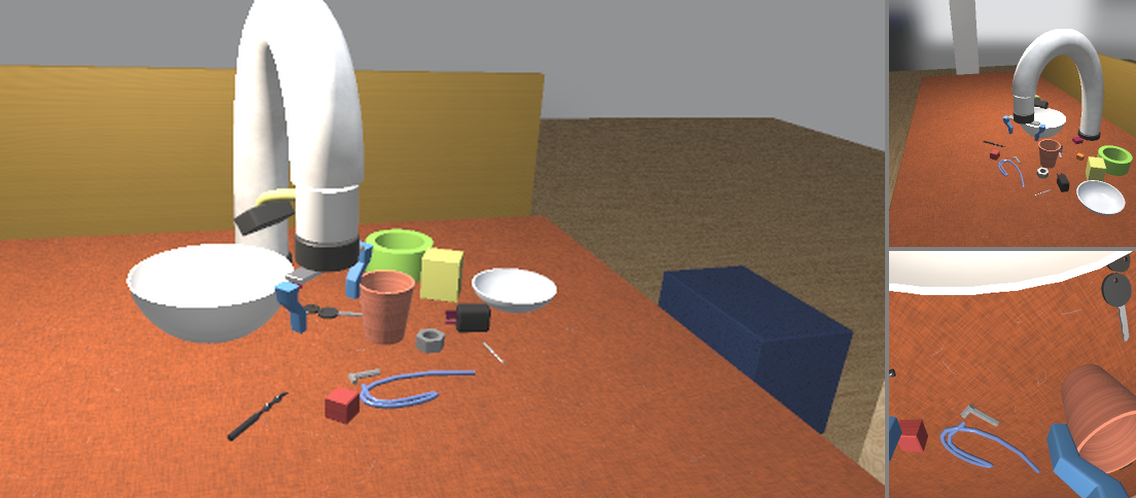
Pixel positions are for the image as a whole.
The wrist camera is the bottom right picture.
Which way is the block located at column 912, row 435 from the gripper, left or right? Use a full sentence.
Horizontally, the block located at column 912, row 435 is offset from the gripper to the left.

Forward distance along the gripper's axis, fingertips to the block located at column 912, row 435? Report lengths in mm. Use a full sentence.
Projected onto the approach axis, the distance from the fingertips to the block located at column 912, row 435 comes to 43 millimetres.

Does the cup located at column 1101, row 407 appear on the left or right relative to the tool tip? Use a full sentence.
Relative to the gripper, the cup located at column 1101, row 407 is on the right.

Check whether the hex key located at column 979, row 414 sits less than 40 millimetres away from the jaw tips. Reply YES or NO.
NO

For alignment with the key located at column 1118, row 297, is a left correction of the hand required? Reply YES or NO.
NO

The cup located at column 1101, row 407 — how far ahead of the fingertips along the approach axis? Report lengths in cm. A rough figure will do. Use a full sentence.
The forward offset of the cup located at column 1101, row 407 from the gripper's fingertips along the tool axis is 1 centimetre.

